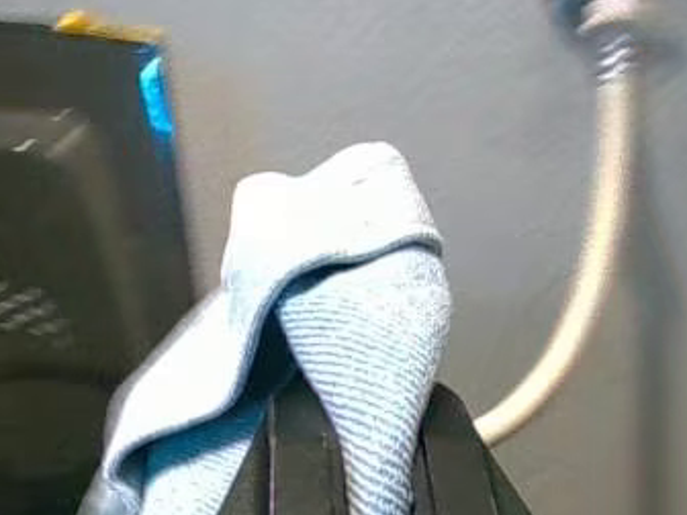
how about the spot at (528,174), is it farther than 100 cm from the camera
no
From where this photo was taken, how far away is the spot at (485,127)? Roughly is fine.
about 56 cm
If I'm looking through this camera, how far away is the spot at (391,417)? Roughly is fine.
about 8 cm
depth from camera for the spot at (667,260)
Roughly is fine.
about 57 cm
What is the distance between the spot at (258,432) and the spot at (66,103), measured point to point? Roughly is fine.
about 36 cm
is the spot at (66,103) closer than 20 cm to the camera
no
